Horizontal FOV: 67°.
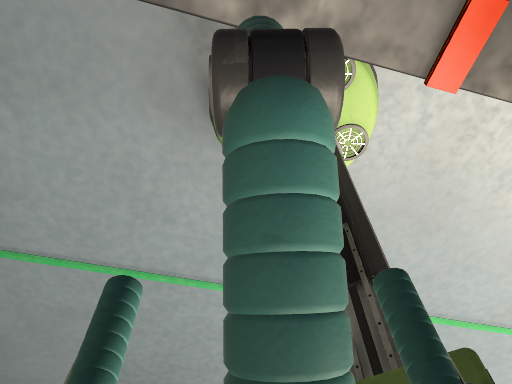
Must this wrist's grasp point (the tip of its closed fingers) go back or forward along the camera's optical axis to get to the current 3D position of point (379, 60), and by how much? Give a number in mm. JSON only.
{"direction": "forward", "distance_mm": 423}

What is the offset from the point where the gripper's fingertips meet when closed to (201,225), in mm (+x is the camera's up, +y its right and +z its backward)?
(-144, -252, -1647)

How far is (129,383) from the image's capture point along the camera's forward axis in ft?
8.269

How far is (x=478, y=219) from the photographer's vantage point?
71.38 inches

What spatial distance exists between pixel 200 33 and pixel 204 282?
121.2 centimetres

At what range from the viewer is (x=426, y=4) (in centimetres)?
51.3

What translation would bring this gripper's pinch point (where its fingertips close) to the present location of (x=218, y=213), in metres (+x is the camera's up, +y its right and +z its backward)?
(-0.087, -0.170, -1.610)

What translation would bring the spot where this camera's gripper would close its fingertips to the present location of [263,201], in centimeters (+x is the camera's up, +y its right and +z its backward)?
(0.9, 0.0, 9.1)

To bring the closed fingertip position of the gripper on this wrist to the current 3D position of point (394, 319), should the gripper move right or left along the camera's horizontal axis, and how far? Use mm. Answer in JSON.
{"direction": "right", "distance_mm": 45}

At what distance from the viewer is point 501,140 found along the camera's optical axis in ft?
5.164

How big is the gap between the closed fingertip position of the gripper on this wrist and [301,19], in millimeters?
461

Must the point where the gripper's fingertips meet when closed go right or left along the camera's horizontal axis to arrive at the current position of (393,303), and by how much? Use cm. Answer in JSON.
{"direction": "right", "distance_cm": 4.6}

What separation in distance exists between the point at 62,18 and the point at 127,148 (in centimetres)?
49.6

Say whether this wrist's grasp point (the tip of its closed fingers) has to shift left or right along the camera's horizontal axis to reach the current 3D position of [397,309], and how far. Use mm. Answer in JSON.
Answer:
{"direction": "right", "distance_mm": 47}

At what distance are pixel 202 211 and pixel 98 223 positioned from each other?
47.7 centimetres

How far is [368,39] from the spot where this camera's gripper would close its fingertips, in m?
0.488

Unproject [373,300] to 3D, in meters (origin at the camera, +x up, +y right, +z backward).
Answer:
(-0.196, 0.212, -0.697)

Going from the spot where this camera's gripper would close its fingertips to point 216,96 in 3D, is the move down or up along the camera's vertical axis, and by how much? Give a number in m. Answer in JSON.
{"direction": "up", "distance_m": 0.021}

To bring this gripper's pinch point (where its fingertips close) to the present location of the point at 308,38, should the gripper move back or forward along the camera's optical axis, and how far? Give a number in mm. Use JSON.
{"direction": "back", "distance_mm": 84}

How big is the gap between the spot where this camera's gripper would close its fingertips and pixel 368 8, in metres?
0.483
